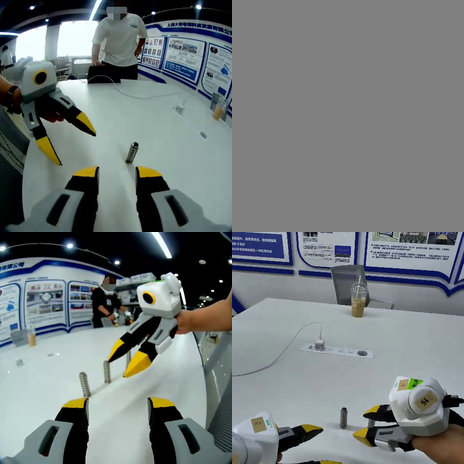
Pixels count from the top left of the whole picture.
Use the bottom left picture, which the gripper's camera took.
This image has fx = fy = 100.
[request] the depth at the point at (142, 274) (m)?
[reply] 2.020 m
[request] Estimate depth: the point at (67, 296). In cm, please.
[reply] 195.6 cm
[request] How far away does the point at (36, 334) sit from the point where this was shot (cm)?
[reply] 162.0 cm
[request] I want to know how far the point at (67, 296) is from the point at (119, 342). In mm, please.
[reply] 2393 mm
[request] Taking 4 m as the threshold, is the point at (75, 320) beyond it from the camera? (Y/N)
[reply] N
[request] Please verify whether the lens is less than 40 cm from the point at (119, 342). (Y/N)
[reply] Y
